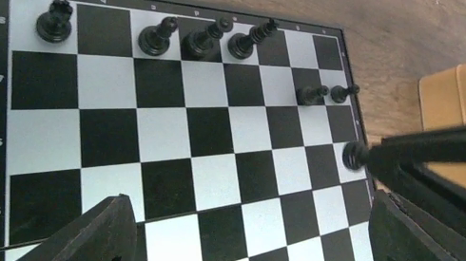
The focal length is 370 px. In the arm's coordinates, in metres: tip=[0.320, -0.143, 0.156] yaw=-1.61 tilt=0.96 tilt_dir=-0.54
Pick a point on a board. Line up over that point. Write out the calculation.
Board: at (250, 210)
Where the gripper would land: (115, 221)
Error right in the picture ~ 0.086 m
Error up in the picture ~ 0.006 m
Picture right, in the arm's axes = (cos(yaw), sin(yaw)) = (cos(-1.61), sin(-1.61)) = (-0.039, -0.999)
Picture up, in the arm's axes = (-sin(yaw), cos(yaw)) = (0.999, -0.039)
Move = error right * picture right + error up * picture up = 0.086 * (-0.039, -0.999) + 0.006 * (0.999, -0.039) = (0.003, -0.086) m
New position = tip + move = (0.320, -0.143) + (0.003, -0.086) = (0.323, -0.229) m
Length of the move = sqrt(0.003**2 + (-0.086)**2) = 0.086 m
Lined up to begin with (within 0.02 m)? 0.086 >= 0.02, so no
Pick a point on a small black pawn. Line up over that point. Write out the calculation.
Small black pawn: at (242, 44)
Where the gripper would land: (115, 221)
Error right in the picture ~ 0.070 m
Error up in the picture ~ 0.117 m
Picture right, in the arm's axes = (cos(yaw), sin(yaw)) = (cos(-1.61), sin(-1.61)) = (-0.039, -0.999)
Picture up, in the arm's axes = (-sin(yaw), cos(yaw)) = (0.999, -0.039)
Move = error right * picture right + error up * picture up = 0.070 * (-0.039, -0.999) + 0.117 * (0.999, -0.039) = (0.114, -0.074) m
New position = tip + move = (0.320, -0.143) + (0.114, -0.074) = (0.434, -0.217) m
Length of the move = sqrt(0.114**2 + (-0.074)**2) = 0.136 m
Lined up to begin with (within 0.02 m)? 0.136 >= 0.02, so no
